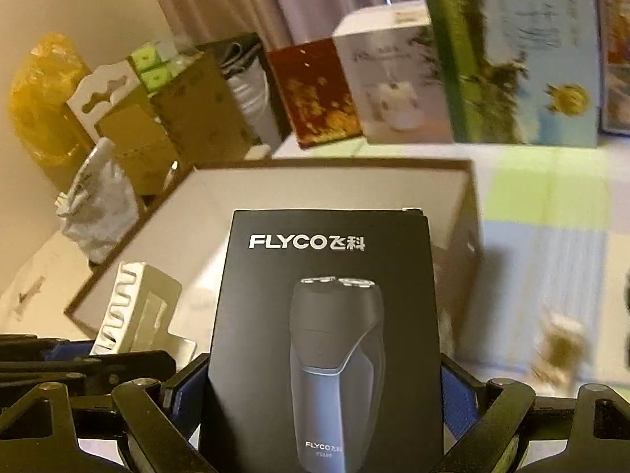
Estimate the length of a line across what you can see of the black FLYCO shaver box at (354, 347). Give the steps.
Physical size ~ 7.0 cm
Endpoints: (211, 347), (438, 347)
Size in the image = 438 - 211 = 227 px
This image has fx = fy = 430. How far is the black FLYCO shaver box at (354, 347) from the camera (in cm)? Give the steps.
Distance = focal length * physical size / size in the image = 430 * 7.0 / 227 = 13.3 cm
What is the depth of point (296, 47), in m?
0.552
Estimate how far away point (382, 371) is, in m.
0.121
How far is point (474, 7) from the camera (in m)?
0.405
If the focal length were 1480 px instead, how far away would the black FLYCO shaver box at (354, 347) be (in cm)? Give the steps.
Distance = focal length * physical size / size in the image = 1480 * 7.0 / 227 = 45.6 cm
